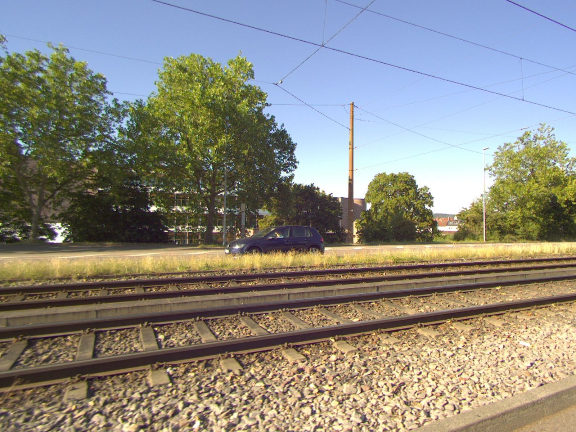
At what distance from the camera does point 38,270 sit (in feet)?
26.9

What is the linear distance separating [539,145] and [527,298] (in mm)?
48514

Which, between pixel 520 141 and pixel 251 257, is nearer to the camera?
pixel 251 257

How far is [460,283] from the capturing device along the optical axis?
295 inches

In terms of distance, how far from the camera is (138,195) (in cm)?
2662

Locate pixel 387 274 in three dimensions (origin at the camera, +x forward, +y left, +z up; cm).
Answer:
(861, -243, -138)

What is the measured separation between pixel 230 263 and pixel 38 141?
15515 mm

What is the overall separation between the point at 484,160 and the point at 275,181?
105 ft

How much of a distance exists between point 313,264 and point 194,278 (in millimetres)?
4041

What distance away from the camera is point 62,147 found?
72.6 feet

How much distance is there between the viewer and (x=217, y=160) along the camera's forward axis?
85.4 feet

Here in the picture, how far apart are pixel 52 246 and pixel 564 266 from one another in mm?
24000

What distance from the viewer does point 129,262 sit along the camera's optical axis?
9325 millimetres

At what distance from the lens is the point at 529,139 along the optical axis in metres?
44.4

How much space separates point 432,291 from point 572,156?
59.5m

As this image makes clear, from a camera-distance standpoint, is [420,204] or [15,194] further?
[420,204]

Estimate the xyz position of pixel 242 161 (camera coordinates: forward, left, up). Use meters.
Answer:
(25.17, 3.21, 3.67)

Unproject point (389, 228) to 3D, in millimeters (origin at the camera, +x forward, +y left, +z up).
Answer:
(34825, -10027, -1195)

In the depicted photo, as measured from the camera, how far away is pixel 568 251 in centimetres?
1697

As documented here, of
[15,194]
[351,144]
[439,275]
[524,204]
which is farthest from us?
[524,204]

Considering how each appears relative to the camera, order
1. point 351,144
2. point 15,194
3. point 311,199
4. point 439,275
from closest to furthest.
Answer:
1. point 439,275
2. point 15,194
3. point 351,144
4. point 311,199

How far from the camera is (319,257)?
11.7m
